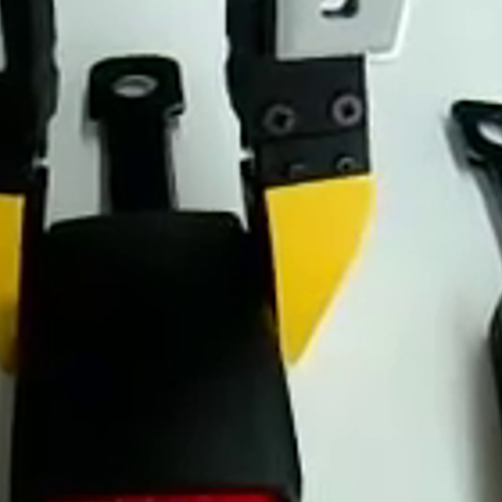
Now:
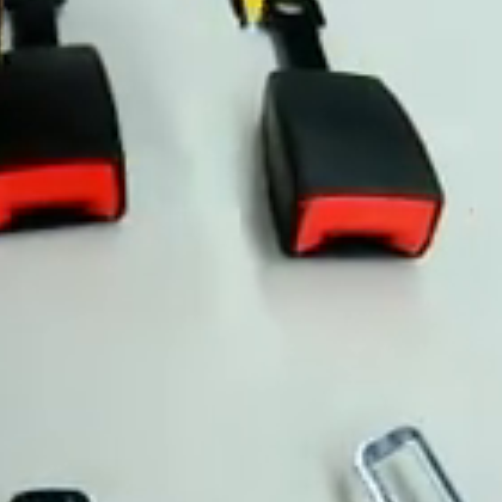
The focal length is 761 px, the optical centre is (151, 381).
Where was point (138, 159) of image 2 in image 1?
[302, 413]
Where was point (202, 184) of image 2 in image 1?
[404, 463]
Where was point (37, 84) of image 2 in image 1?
[146, 300]
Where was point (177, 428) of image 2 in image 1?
out of view
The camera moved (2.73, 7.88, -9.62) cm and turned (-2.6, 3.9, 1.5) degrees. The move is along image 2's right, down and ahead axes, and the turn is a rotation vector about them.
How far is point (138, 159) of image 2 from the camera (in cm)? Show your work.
In image 1: (302, 413)
Lens distortion: too large to triangulate
Depth ≈ 26.6 cm
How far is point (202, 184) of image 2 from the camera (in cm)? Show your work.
In image 1: (404, 463)
Lens distortion: too large to triangulate
Depth ≈ 26.2 cm
